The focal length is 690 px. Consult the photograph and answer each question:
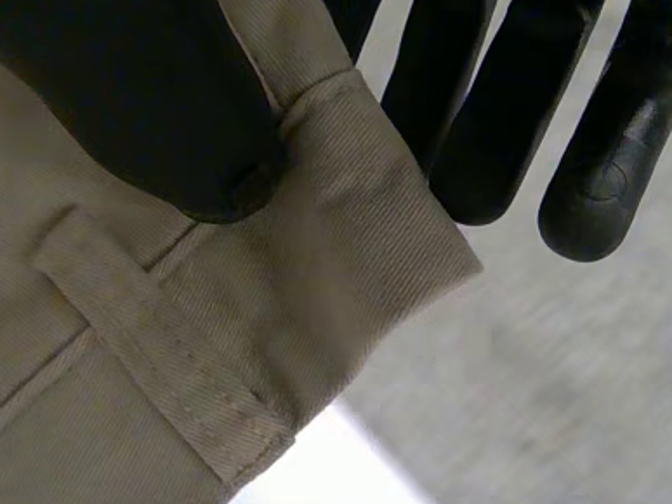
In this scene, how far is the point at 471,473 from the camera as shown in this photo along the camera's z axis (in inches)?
24.23

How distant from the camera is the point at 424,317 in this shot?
2.018ft

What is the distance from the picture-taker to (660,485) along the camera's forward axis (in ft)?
1.822

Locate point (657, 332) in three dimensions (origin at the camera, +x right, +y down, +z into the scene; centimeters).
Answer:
(26.2, 6.6, 54.3)

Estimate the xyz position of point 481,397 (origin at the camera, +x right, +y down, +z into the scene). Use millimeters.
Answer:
(130, 129, 604)

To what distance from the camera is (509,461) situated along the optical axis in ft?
1.974

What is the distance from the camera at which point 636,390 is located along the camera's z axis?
554 millimetres

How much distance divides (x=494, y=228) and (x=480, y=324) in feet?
0.279

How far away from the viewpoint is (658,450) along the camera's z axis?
0.553 meters

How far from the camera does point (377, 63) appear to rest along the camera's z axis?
0.608 meters

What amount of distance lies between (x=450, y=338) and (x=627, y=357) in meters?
0.150

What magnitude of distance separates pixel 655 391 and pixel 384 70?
1.173 ft

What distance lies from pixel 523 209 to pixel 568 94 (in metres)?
0.101

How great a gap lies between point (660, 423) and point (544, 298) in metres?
0.138

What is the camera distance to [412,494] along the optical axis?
62.1 centimetres

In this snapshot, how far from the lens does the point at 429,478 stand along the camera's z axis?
0.631 meters

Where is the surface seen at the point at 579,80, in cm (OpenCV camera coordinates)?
(19.8, -13.9, 54.3)
